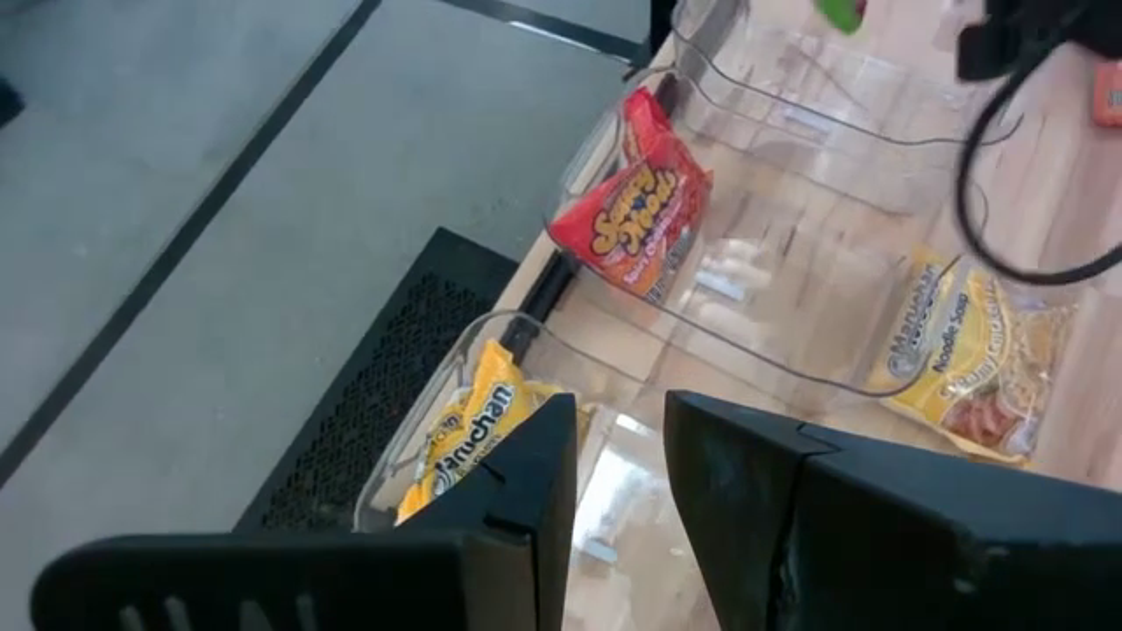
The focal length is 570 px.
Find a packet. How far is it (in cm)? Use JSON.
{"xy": [628, 225], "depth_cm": 42.0}
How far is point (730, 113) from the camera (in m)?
0.533
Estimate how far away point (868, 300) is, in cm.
44.8
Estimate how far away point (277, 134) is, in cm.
170.7
